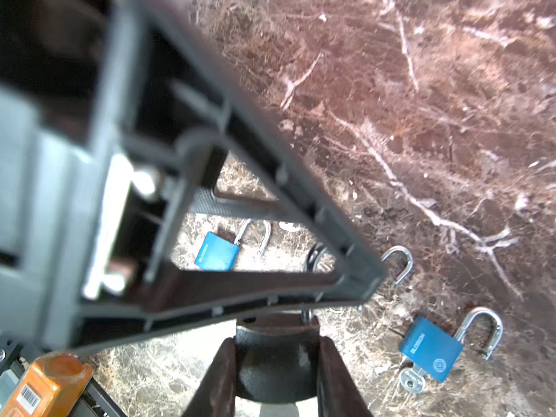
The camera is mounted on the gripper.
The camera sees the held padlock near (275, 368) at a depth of 6.8 cm.
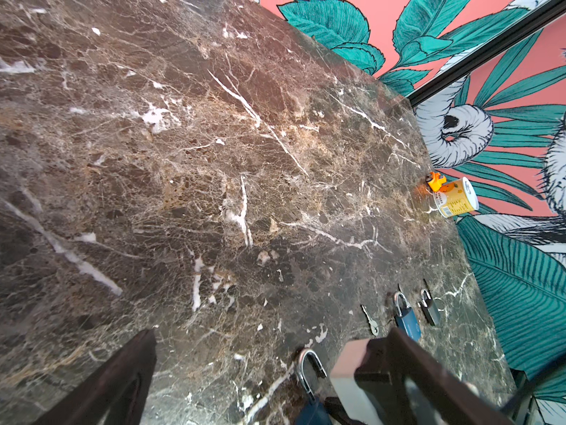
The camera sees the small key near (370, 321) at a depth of 31.6 cm.
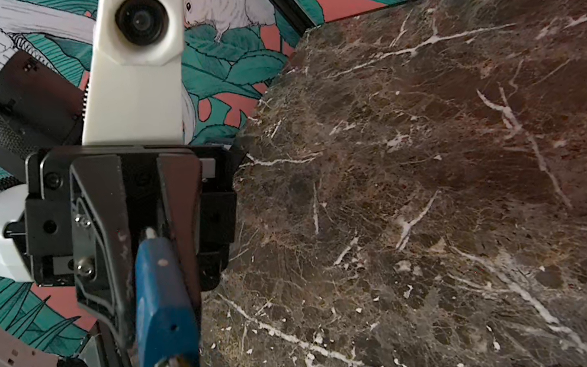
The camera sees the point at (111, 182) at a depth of 14.6 cm.
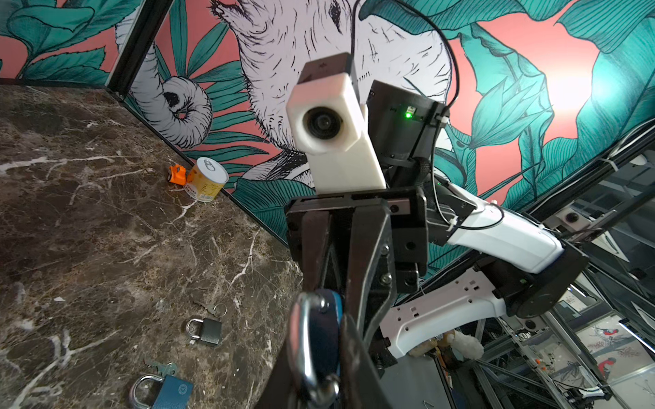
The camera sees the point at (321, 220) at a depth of 14.8 cm.
